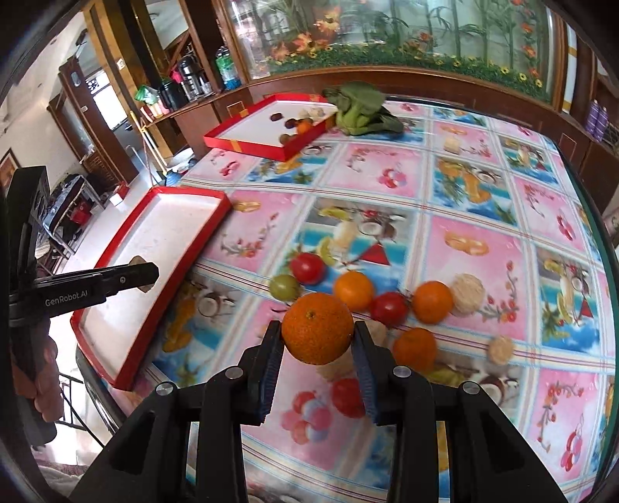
In this photo, of the spot at (395, 245) and the spot at (187, 103), the one closer to the camera is the spot at (395, 245).
The distance from the camera to the spot at (362, 409) is 140 mm.
The depth of the spot at (297, 245) is 263 mm.
The z-distance from the camera to the spot at (399, 132) is 370 mm.
From the look of it, the spot at (484, 178) is 273 mm from the camera.
From the lens, the spot at (294, 415) is about 165 mm away.
